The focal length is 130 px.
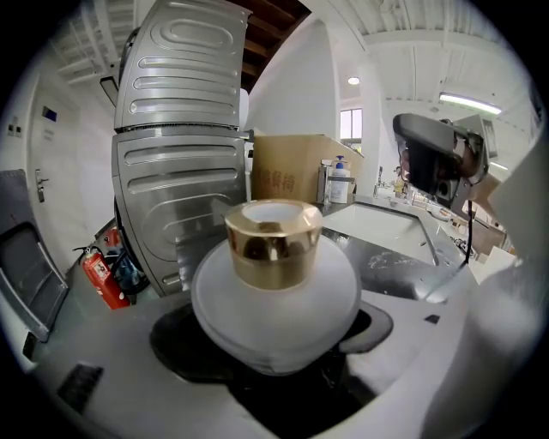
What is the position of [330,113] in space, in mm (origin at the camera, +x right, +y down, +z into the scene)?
(467, -889, 852)

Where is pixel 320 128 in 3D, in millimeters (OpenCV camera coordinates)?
(399, -803, 960)

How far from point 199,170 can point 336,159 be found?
0.59m

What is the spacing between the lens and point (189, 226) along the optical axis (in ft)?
1.51

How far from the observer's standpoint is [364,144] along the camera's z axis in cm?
133.0

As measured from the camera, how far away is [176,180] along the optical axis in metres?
0.39

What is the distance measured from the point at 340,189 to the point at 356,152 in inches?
13.70

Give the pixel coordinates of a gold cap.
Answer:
(273, 242)

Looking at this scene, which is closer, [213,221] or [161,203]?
[161,203]

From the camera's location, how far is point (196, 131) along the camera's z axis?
0.37 metres

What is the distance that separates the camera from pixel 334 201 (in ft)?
1.73

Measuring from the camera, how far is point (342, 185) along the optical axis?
1.634 feet

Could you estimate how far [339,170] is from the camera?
485 millimetres

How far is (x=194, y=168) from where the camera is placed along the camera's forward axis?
41.4 cm

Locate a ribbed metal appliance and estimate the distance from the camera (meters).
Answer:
(180, 147), 0.357 meters

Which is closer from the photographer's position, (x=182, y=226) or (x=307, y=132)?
(x=182, y=226)

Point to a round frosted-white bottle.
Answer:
(274, 296)

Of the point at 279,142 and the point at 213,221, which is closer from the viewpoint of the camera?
the point at 213,221

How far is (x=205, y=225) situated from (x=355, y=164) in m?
0.88

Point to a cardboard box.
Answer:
(292, 176)

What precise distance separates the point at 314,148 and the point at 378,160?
4.727 feet
